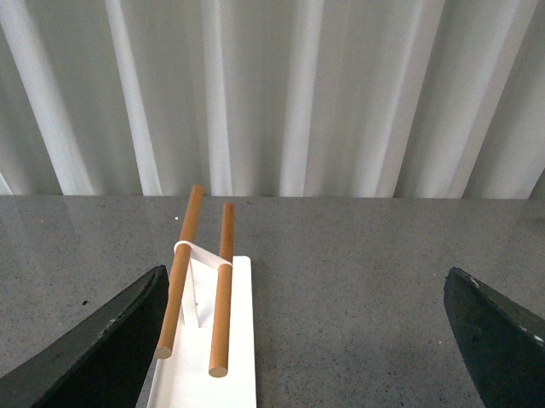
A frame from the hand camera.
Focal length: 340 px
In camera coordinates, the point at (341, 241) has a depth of 23 in.
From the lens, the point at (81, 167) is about 26 in away.
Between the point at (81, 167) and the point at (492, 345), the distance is 28 in.
